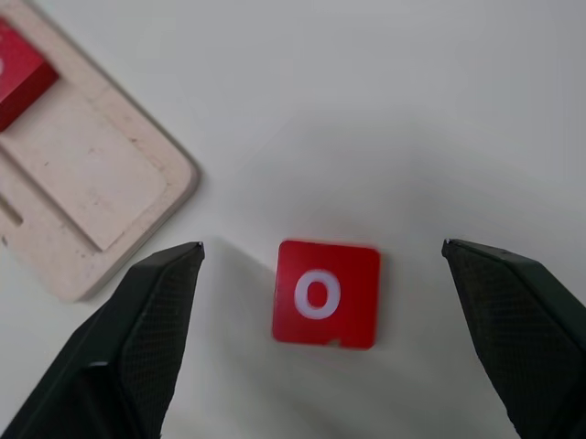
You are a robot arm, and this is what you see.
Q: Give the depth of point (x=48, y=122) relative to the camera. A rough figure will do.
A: Maybe 12 centimeters.
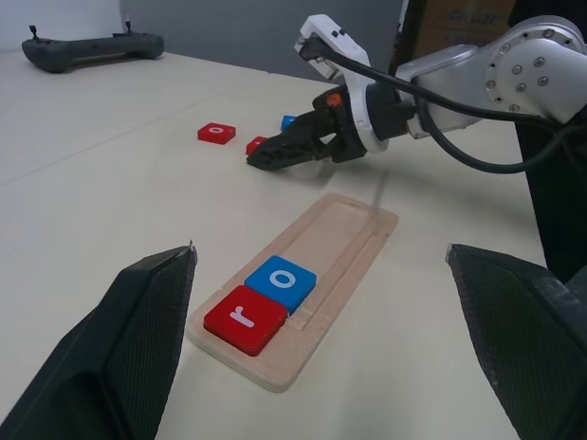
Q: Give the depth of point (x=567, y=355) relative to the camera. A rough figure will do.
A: Maybe 6 centimeters.
